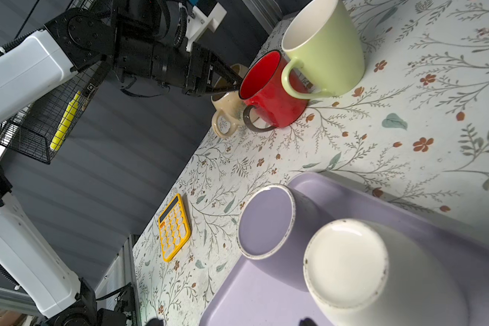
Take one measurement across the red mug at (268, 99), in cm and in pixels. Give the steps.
Actual size ≈ 11.9 cm
Endpoints: (252, 66), (283, 127)
Size in the image = √((283 − 252)² + (127 − 66)²) = 68 px
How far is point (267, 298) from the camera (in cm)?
30.2
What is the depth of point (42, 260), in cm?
39.5
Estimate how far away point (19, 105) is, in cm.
33.7
